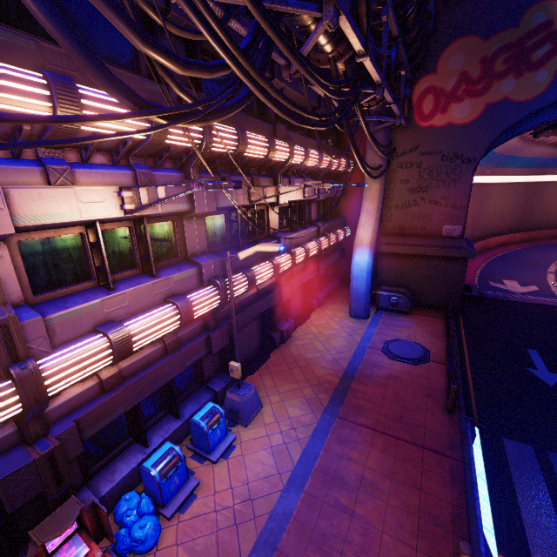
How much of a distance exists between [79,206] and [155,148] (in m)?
2.27

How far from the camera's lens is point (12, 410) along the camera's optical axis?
457 cm

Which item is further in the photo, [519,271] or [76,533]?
[519,271]

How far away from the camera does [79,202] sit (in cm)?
553

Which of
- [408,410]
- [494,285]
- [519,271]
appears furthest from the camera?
[519,271]

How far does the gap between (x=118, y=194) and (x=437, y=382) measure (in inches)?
494

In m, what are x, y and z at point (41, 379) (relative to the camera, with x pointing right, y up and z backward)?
(-4.07, -1.72, -4.78)

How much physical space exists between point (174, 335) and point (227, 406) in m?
3.26

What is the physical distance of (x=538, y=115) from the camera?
15289 mm

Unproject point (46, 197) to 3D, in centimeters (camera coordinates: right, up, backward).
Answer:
(-421, 146, -505)

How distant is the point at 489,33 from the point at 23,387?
2185cm

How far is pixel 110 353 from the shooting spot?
19.3ft

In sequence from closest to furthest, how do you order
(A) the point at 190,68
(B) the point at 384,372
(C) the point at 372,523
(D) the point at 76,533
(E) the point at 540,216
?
1. (A) the point at 190,68
2. (D) the point at 76,533
3. (C) the point at 372,523
4. (B) the point at 384,372
5. (E) the point at 540,216

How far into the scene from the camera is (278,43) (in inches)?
173

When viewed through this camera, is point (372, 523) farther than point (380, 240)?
No

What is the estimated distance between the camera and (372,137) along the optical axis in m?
11.0

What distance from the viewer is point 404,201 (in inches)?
682

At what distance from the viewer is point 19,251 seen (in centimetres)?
536

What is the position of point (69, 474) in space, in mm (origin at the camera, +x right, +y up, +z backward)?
(-4189, -3928, -5574)

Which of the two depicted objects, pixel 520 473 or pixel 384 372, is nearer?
pixel 520 473

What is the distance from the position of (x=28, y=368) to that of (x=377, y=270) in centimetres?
1801

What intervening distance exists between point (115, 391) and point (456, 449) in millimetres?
9631

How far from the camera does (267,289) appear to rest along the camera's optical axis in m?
13.0
